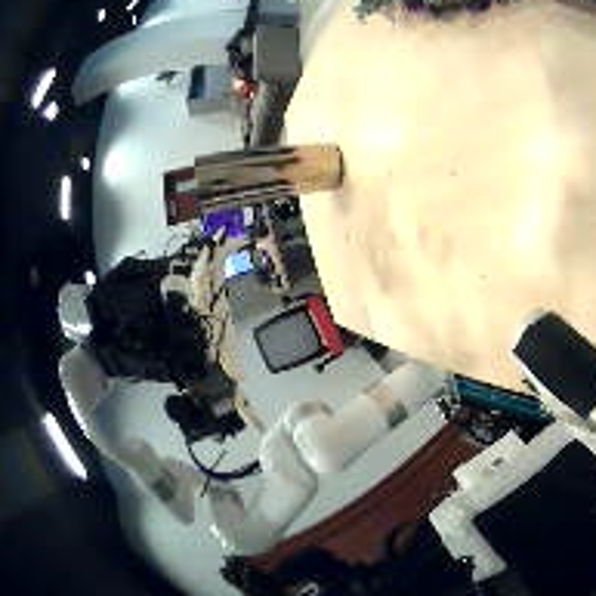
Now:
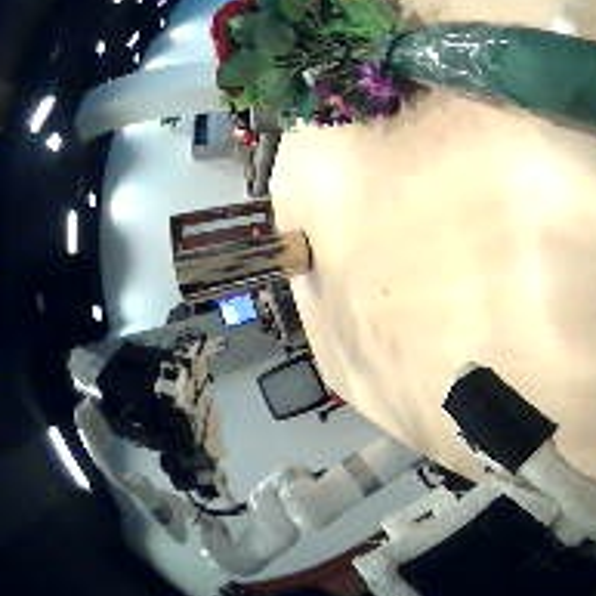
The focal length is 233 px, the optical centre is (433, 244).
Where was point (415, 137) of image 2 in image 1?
[503, 32]
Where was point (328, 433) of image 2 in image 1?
[327, 383]
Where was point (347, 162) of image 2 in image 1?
[415, 57]
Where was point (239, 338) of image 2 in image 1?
[237, 287]
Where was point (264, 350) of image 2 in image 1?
[260, 302]
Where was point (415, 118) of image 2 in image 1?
[507, 15]
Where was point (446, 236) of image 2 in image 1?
[537, 105]
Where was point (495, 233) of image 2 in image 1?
[587, 98]
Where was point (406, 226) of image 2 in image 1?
[490, 103]
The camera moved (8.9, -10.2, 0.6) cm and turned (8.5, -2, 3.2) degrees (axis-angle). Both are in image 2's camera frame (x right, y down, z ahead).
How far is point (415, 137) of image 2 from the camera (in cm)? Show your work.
Same point in image 1: (503, 32)
Lens distortion: too large to triangulate
Depth ≈ 20.3 cm
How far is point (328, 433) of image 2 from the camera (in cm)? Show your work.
Same point in image 1: (327, 383)
Lens distortion: too large to triangulate
Depth ≈ 155.5 cm
